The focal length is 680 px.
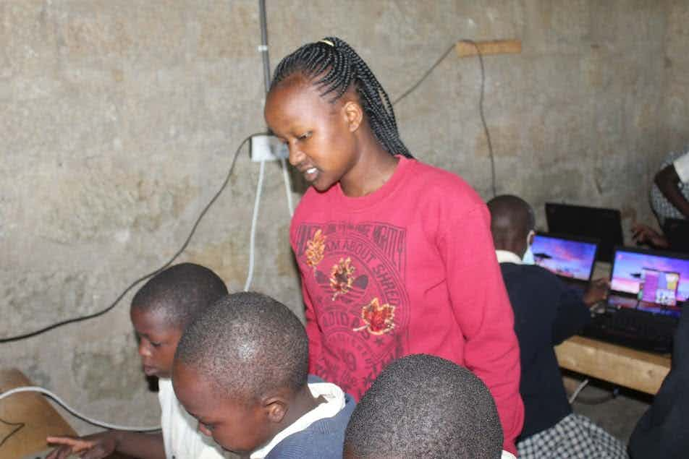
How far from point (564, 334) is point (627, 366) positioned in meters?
0.26

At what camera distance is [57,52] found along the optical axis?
7.41 ft

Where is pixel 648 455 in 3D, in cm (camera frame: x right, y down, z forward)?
(73, 54, 163)

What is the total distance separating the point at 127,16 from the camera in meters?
2.37

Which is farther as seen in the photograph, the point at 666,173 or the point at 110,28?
the point at 666,173

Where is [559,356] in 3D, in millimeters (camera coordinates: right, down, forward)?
(812, 482, 2561)

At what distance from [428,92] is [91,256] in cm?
174

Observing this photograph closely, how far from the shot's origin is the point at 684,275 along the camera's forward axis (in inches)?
105

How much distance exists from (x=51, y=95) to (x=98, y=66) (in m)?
0.19

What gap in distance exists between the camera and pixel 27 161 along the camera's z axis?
2.25m

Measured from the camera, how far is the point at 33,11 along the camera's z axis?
7.23ft

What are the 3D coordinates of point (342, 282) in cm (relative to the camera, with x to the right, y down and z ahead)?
(0, 12, 154)

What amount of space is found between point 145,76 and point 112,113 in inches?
7.1

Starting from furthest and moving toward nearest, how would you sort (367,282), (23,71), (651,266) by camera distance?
(651,266)
(23,71)
(367,282)

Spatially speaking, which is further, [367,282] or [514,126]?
[514,126]

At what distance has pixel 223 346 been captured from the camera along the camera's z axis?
1211mm

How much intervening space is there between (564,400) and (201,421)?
1245mm

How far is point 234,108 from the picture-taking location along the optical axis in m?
2.65

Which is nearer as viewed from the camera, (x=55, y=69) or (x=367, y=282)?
(x=367, y=282)

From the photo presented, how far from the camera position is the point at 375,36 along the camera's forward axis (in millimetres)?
3039

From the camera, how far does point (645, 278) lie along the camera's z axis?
2.74 meters

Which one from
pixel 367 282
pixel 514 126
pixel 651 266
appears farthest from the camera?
pixel 514 126

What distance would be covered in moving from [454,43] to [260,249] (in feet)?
4.75
